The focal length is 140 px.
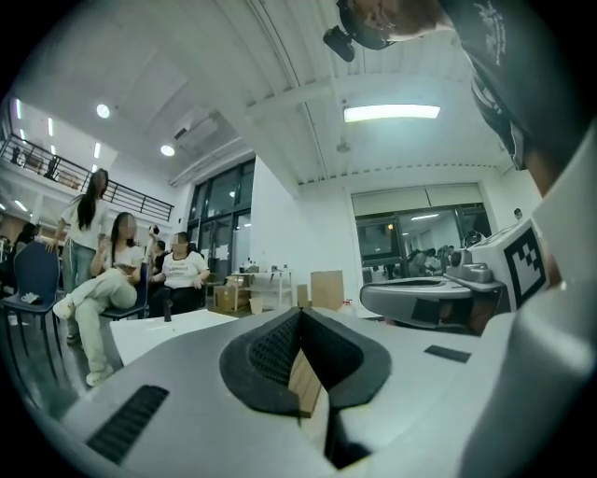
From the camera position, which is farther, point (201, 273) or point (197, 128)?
point (197, 128)

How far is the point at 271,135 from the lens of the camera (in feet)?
5.638

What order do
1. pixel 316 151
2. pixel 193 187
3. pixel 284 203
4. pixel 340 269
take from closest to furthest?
pixel 316 151
pixel 340 269
pixel 284 203
pixel 193 187

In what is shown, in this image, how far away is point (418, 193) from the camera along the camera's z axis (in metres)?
2.407

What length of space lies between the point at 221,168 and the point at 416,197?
605.3cm

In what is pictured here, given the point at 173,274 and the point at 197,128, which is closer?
the point at 173,274

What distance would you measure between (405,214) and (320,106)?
249.6 cm

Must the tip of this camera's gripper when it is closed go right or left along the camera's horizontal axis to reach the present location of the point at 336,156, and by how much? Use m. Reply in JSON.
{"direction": "right", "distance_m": 0.635}

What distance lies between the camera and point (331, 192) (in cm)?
286.8

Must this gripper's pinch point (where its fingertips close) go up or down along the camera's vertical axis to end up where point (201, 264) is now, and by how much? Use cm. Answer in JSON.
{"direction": "down", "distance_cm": 26.6}

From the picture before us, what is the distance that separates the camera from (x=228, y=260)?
370.8cm

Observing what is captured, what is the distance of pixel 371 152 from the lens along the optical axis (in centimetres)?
208.0

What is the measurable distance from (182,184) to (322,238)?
679.9 centimetres

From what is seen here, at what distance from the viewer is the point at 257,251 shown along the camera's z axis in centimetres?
315.4

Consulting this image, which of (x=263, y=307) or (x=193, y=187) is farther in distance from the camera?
(x=193, y=187)

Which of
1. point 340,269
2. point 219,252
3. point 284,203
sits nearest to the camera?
point 340,269

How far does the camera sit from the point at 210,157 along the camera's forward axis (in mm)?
4166

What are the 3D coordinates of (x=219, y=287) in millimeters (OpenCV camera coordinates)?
(-1550, 983, 2424)

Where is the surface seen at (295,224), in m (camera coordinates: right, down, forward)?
(-0.090, -0.262, 2.993)

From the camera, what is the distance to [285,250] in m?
2.940

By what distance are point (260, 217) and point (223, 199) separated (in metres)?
2.239

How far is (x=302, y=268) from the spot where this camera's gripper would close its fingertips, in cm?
270.2

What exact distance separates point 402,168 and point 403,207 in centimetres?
84.0

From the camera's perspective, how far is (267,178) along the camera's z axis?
11.552ft

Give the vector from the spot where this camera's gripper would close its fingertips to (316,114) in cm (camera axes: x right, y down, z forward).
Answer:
(21.2, -161.2, 133.0)

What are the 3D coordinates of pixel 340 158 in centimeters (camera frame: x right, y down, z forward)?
(72.4, -140.2, 225.8)

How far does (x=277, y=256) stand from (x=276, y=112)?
252.9 cm
